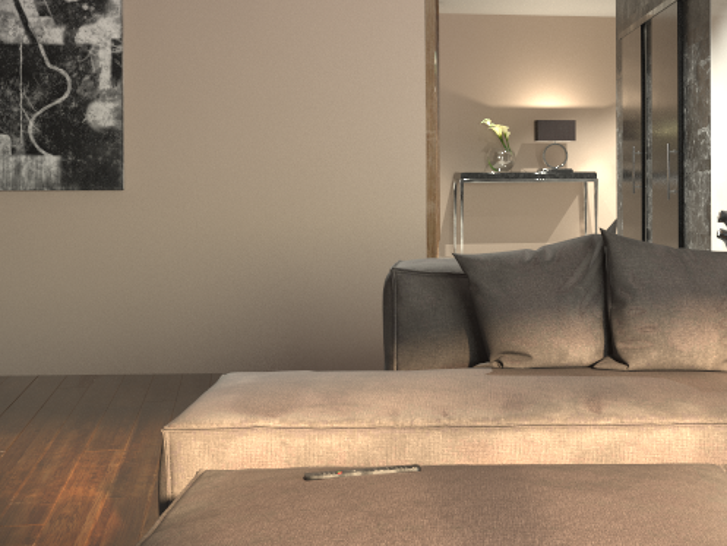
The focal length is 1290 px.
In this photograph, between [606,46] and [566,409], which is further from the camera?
[606,46]

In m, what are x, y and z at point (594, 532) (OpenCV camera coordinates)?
(0.34, 0.38, 1.92)

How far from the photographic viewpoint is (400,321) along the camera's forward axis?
12.3ft

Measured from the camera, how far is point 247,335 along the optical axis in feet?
20.2

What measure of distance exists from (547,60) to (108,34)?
7.87 meters

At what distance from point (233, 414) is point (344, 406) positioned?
0.26 metres

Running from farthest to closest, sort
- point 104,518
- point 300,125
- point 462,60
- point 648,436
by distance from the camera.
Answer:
point 462,60 > point 300,125 > point 104,518 > point 648,436

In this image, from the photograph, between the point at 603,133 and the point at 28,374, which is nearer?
the point at 28,374

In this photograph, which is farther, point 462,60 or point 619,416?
point 462,60

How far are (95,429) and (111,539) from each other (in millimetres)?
1468

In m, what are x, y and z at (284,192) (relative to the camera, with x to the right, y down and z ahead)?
(-0.36, -0.38, 6.08)

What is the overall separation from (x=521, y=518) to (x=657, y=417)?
109 cm

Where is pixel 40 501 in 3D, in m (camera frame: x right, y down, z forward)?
(-0.93, 0.66, 3.94)

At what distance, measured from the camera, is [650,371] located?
11.1 ft

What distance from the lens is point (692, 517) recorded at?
2046 millimetres

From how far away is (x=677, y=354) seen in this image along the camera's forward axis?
339cm

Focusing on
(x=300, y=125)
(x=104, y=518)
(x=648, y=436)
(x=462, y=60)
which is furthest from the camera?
(x=462, y=60)

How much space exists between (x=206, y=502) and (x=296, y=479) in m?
0.17

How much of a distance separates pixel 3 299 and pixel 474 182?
7.20 meters

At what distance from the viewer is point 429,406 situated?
309cm

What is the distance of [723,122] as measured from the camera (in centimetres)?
690

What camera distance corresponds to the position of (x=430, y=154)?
629cm

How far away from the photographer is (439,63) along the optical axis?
13100 millimetres
